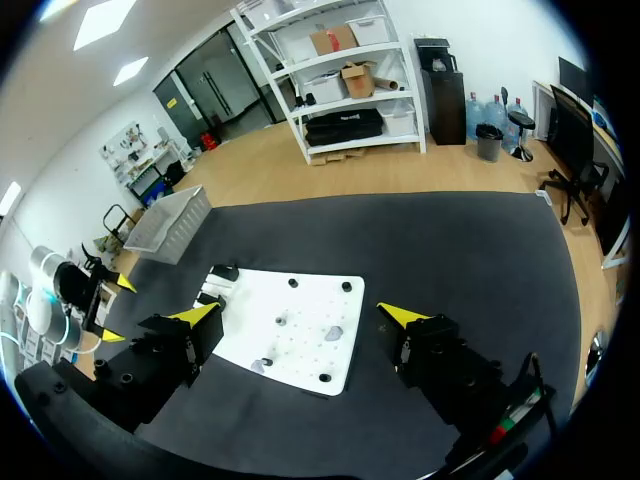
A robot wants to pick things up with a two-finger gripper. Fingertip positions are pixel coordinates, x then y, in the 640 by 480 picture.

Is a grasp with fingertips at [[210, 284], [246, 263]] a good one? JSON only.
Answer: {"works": true}

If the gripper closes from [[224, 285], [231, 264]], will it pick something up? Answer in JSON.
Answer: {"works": true}

